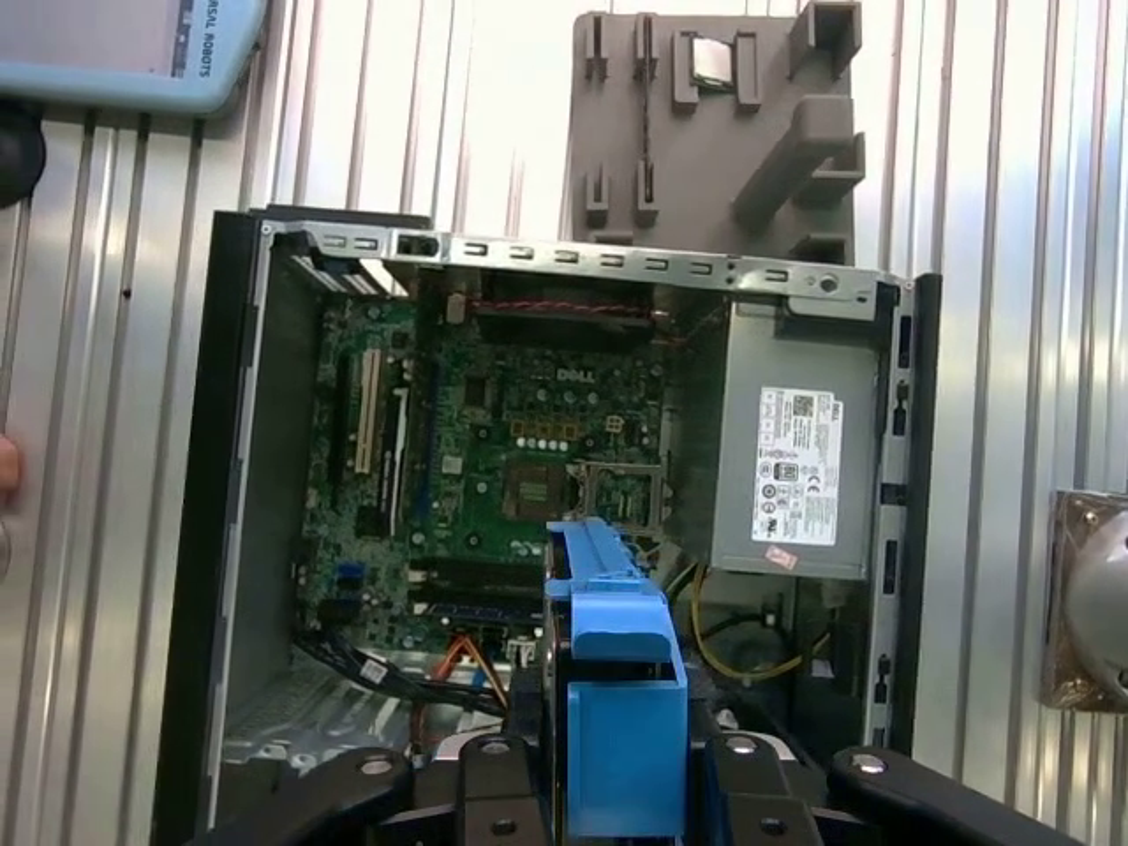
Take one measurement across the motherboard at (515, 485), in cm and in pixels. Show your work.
Actual span: about 24.6 cm
Edge pixels: (310, 462), (662, 502)
Span in the image = sqrt((662 - 310)^2 + (502 - 462)^2) = 354 px
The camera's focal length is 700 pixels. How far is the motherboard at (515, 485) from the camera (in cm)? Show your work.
Distance = focal length * actual span / span in the image = 700 * 24.6 / 354 = 48.6 cm
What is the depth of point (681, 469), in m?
0.45
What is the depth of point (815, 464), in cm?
35.2
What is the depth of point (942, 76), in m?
0.53
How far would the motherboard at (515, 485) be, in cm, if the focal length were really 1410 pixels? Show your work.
Distance = focal length * actual span / span in the image = 1410 * 24.6 / 354 = 98.0 cm
